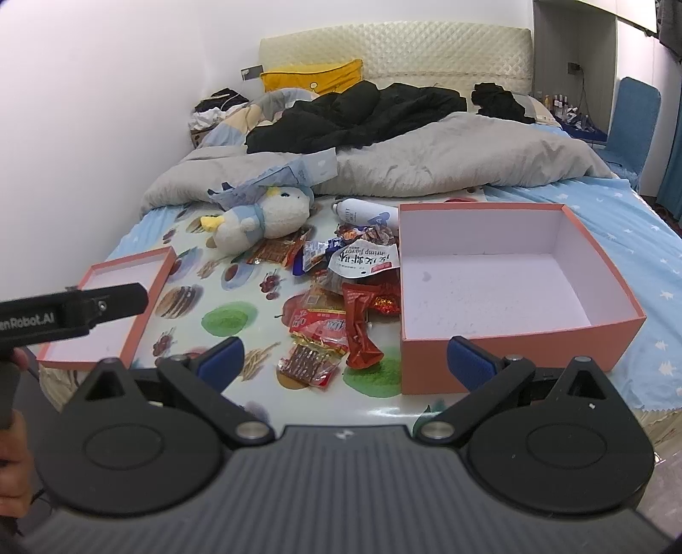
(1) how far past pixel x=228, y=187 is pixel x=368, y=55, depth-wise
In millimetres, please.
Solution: Pixel x=368, y=55 sits 970 millimeters further back.
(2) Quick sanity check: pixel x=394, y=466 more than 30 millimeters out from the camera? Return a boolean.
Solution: true
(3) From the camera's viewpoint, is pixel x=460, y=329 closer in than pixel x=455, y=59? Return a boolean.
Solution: true
